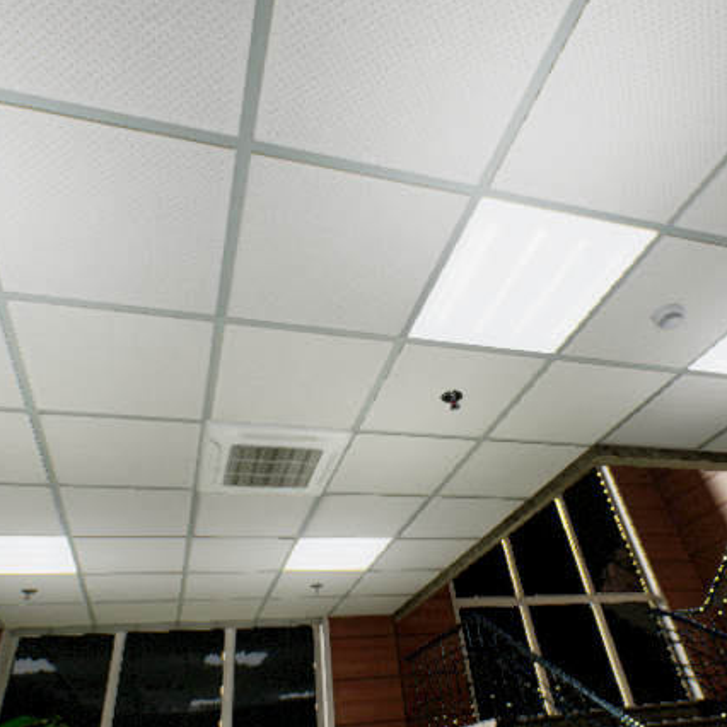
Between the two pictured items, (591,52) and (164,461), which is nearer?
(591,52)

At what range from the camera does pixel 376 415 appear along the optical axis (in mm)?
3701

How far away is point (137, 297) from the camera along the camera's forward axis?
2620 millimetres

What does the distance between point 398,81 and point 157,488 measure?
11.4ft

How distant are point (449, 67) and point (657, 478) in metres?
11.4

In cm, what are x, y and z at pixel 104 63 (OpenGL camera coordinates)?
(-86, 99, -177)

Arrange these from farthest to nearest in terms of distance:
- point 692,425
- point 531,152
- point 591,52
point 692,425 → point 531,152 → point 591,52

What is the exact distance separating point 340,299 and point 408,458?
187cm

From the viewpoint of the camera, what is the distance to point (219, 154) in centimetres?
207

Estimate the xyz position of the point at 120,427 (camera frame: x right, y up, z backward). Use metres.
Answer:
(-1.56, -0.41, -3.50)

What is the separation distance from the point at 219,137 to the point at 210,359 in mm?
1364

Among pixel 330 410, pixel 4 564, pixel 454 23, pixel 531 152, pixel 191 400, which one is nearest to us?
pixel 454 23

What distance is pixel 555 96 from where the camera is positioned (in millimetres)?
2028

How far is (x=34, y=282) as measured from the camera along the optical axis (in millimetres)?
2479

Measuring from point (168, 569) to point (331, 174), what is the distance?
192 inches

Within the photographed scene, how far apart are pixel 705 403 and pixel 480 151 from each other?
3.00 metres

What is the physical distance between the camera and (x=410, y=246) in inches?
100

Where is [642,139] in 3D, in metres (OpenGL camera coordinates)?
(1.14, 0.92, -2.21)

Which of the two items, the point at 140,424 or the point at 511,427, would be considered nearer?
the point at 140,424

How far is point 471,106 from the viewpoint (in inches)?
79.7

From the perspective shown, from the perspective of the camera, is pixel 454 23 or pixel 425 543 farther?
pixel 425 543

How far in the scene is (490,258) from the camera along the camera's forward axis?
2.66 metres

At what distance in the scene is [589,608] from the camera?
930 centimetres
